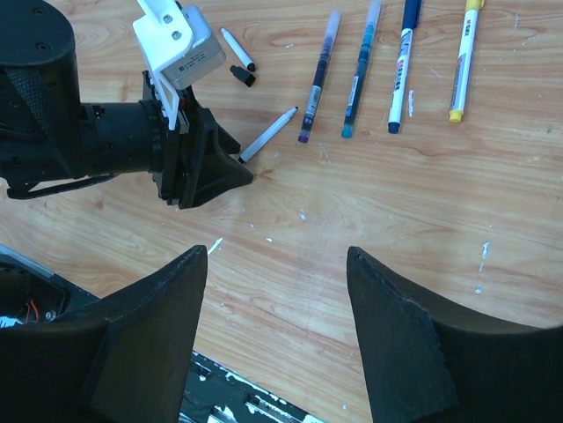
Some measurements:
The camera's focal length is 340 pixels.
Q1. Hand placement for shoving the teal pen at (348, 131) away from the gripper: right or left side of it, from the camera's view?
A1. Left

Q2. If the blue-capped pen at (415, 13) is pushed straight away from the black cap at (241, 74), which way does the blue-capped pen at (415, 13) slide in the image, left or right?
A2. Right

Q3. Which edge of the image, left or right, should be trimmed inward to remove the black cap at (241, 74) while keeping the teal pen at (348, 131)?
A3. Left

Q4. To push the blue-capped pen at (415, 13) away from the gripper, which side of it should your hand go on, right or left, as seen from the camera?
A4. Left

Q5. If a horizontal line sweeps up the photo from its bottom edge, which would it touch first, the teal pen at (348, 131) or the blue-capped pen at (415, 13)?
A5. The teal pen

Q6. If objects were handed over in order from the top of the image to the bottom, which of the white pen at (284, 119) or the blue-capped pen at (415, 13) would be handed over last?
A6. The white pen

